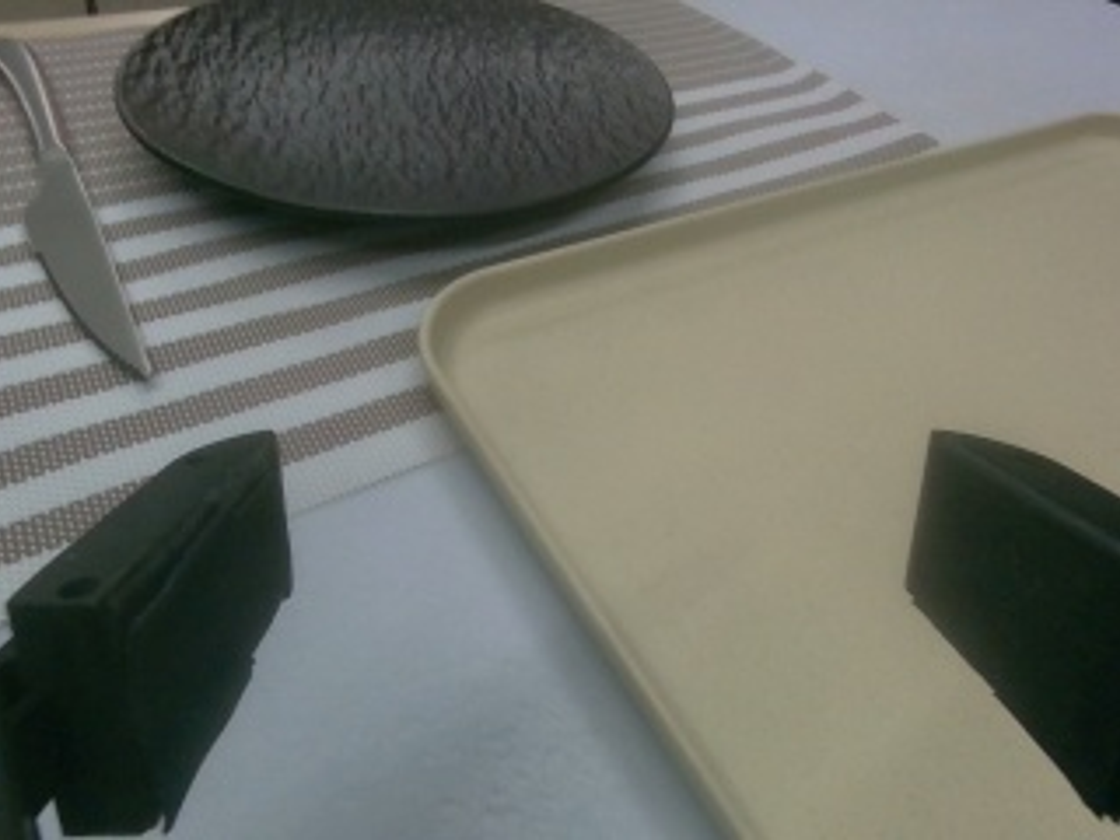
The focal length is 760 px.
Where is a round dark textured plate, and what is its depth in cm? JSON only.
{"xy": [414, 110], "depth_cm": 29.9}
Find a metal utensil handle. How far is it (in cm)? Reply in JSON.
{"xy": [8, 50], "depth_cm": 31.7}
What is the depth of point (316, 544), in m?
0.175
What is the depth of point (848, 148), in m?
0.334
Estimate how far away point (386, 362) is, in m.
0.216
